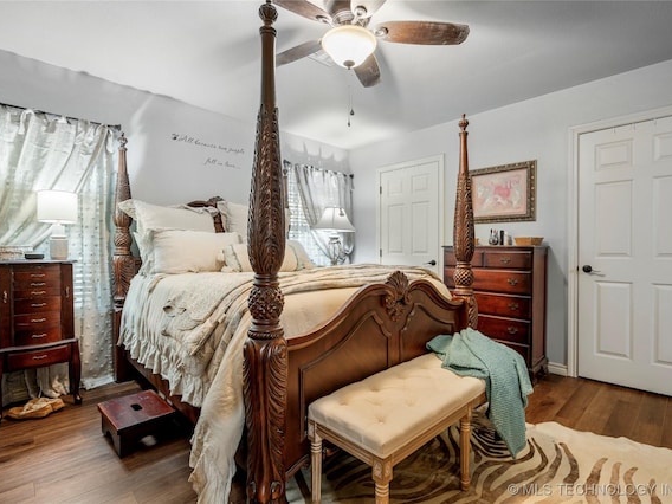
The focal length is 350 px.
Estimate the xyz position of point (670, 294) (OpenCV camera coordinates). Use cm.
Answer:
(255, 32, 261)

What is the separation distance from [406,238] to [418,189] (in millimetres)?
614

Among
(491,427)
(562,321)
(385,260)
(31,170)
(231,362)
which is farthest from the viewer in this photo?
(385,260)

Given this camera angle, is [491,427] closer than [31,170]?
Yes

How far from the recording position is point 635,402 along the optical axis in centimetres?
253

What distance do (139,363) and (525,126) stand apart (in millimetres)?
3956

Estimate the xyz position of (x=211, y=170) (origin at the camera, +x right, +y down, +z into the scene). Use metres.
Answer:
(-1.29, -0.84, 3.67)

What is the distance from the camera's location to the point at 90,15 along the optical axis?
7.12 feet

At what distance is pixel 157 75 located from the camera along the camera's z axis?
9.45ft

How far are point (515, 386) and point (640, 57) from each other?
265cm

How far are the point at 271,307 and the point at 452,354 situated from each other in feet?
3.63

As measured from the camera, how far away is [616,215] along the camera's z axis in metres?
2.84

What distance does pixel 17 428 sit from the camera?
7.33 feet

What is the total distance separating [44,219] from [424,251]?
3535 millimetres

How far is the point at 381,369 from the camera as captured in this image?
6.09 ft

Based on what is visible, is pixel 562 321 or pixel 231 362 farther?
pixel 562 321

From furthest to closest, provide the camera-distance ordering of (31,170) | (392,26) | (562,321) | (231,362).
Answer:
1. (562,321)
2. (31,170)
3. (392,26)
4. (231,362)

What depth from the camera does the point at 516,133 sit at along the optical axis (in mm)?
3407

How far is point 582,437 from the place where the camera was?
6.70 feet

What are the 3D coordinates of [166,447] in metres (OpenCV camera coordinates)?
(-0.96, 1.11, 2.01)

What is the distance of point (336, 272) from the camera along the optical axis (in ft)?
6.81

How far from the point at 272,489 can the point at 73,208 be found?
2343 millimetres

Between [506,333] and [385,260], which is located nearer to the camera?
[506,333]
